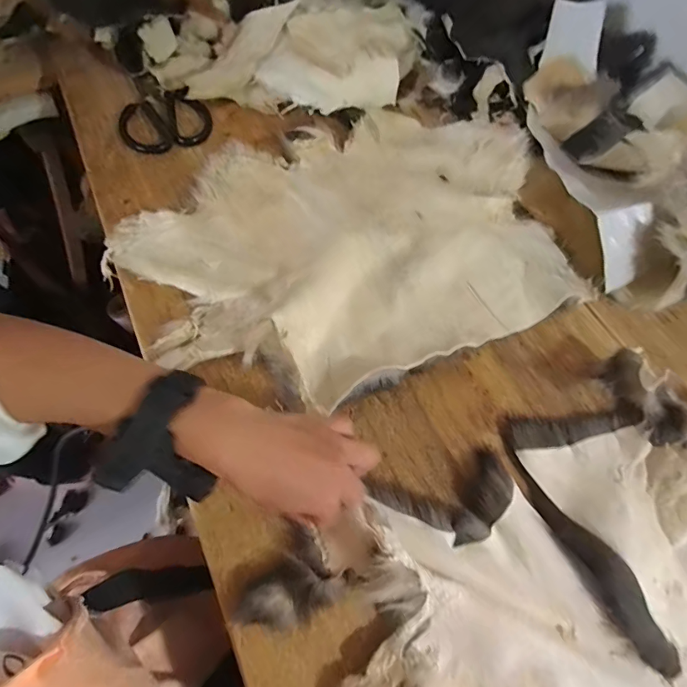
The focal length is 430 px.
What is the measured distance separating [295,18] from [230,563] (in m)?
0.614

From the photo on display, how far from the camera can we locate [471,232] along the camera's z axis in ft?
1.560

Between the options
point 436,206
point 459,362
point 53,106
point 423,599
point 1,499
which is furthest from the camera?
point 1,499

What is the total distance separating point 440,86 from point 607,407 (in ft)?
1.510

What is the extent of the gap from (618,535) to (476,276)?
0.259 metres

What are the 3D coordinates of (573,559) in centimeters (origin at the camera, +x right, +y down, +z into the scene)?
(17.1, 16.0, 32.0)

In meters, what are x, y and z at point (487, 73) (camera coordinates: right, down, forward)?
(0.191, -0.358, 0.571)

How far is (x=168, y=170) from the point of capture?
1.710 ft

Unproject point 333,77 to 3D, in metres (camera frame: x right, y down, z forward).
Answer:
(-0.012, -0.337, 0.546)

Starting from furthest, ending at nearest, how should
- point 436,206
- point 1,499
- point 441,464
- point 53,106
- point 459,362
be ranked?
point 1,499
point 53,106
point 436,206
point 459,362
point 441,464

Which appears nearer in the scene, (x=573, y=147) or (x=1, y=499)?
(x=573, y=147)

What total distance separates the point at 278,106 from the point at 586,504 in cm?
56.0

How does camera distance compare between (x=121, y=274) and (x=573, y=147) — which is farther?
(x=573, y=147)

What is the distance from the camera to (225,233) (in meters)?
0.460

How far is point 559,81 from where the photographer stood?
555mm

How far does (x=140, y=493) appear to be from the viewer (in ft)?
4.106

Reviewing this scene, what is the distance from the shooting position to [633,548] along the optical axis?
314 millimetres

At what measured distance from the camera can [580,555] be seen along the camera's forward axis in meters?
0.318

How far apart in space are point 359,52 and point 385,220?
24.1cm

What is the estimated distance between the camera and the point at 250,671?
11.72 inches

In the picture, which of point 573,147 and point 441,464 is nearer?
point 441,464

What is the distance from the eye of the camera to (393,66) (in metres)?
0.557

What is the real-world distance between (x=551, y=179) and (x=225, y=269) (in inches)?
15.14
